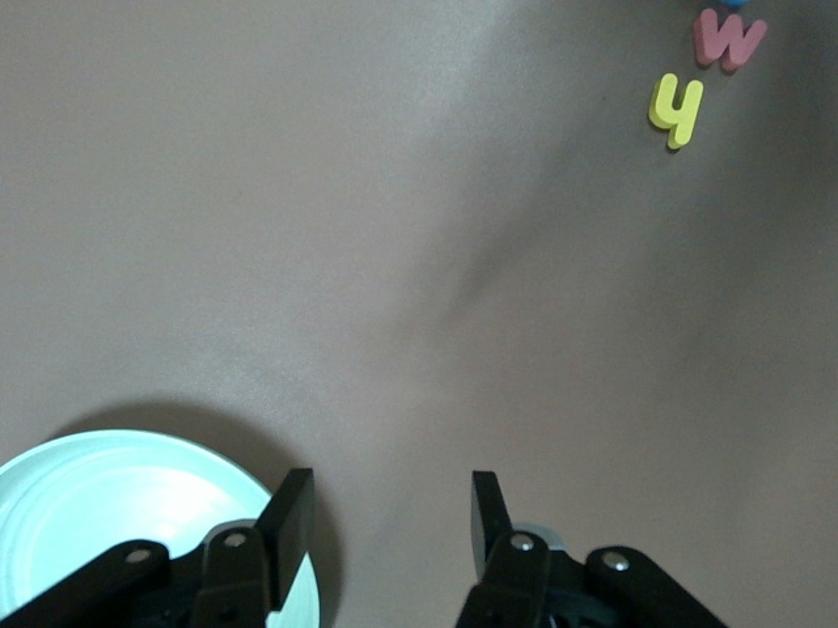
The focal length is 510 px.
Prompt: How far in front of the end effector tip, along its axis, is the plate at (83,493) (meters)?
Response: 0.111 m

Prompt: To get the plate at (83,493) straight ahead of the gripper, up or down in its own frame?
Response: down

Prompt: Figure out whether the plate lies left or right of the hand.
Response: left

